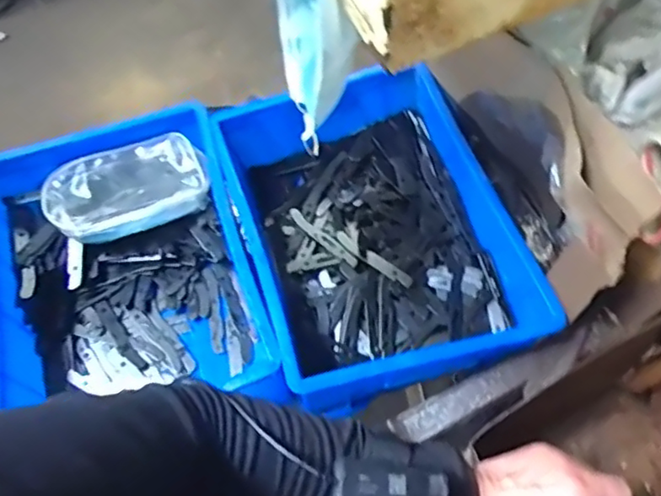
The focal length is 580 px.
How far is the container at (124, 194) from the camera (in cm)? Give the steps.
Edge pixels: (43, 214), (205, 168)
Actual span ≈ 22.0 cm
Span in pixels = √((205 - 43)² + (214 - 168)²) = 168 px
Distance = focal length · actual span / span in pixels = 580 · 22.0 / 168 = 76.0 cm
